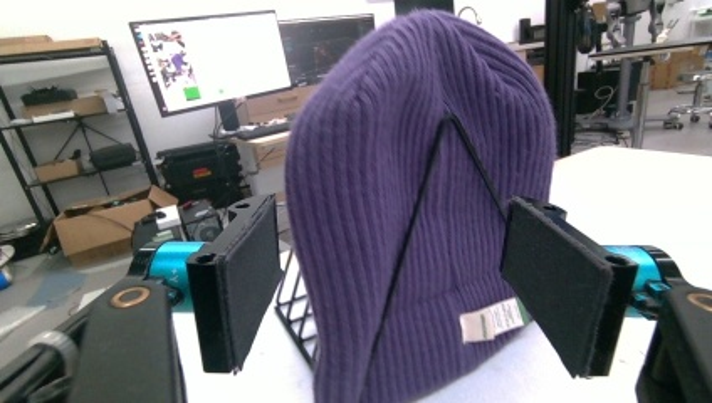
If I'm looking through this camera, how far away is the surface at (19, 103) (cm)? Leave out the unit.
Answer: 240.7
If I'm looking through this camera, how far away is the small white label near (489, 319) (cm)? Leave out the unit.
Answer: 25.4
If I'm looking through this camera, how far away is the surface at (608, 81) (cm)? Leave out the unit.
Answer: 332.5
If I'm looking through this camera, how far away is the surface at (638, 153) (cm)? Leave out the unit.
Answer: 71.0
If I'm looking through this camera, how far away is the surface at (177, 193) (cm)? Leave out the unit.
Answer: 260.3
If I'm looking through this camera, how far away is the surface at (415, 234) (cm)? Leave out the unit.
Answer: 22.4
